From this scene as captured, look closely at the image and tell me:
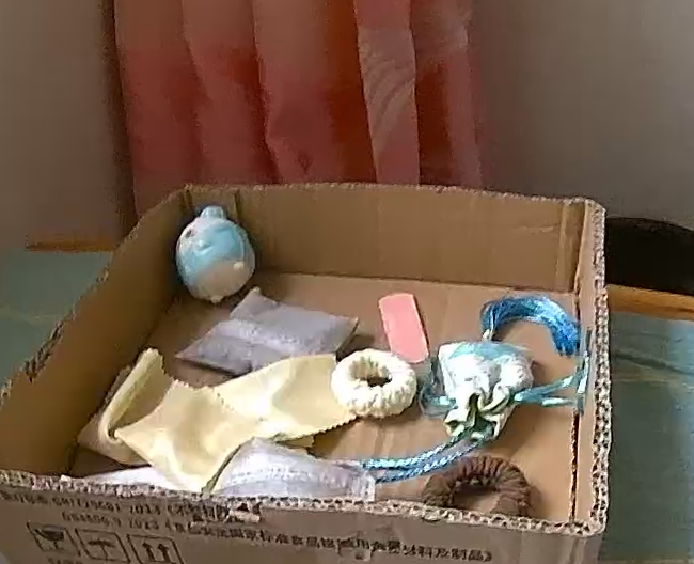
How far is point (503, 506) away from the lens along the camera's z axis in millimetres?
315

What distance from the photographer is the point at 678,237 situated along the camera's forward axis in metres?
1.142

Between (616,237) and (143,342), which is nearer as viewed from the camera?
(143,342)

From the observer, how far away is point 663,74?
1.068 m

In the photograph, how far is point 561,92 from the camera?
1.120 m

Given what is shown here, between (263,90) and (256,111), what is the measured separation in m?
0.024

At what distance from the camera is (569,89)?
1115mm

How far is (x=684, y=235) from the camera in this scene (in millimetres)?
1139

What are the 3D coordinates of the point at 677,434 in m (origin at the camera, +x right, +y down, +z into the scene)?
(0.169, 0.075, 0.378)

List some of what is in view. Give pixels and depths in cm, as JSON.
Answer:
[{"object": "brown scrunchie", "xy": [478, 479], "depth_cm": 33.1}, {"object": "blue plush toy", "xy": [215, 255], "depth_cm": 45.8}, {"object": "white scrunchie", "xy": [375, 384], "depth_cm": 40.3}, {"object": "black bin", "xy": [663, 255], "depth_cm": 115.2}, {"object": "yellow cloth", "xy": [209, 421], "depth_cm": 37.0}, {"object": "pink strip", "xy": [404, 325], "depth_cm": 44.7}]

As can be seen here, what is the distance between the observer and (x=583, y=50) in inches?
42.48

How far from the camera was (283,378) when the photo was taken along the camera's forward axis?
39.0 cm

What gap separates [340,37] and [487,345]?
46.1 centimetres

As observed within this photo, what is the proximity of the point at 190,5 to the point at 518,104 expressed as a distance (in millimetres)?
575

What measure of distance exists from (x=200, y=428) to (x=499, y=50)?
2.922ft

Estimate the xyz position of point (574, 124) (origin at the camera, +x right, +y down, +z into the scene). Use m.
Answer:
(0.327, -0.245, 1.141)

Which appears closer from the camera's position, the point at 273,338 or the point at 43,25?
the point at 273,338

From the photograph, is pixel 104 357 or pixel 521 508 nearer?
pixel 521 508
